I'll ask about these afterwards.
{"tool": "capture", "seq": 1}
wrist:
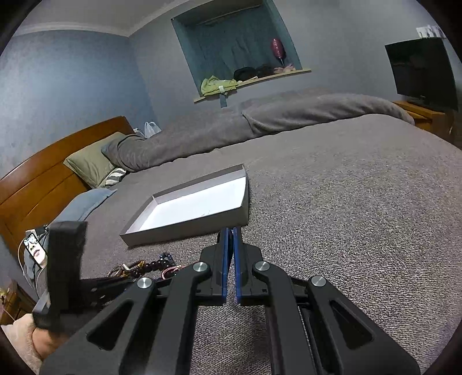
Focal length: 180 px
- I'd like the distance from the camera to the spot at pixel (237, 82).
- 200.0 cm
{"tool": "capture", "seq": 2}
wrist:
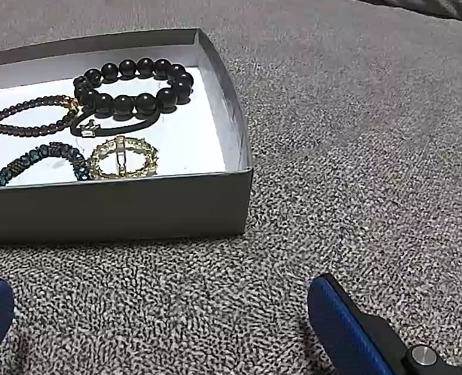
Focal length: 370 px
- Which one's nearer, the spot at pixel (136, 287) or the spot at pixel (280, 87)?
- the spot at pixel (136, 287)
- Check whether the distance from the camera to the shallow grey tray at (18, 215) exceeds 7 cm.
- yes
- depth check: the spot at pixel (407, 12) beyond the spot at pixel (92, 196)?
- yes
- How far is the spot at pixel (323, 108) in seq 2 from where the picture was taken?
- 25.9 cm
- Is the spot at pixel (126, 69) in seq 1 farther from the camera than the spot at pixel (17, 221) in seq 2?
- yes
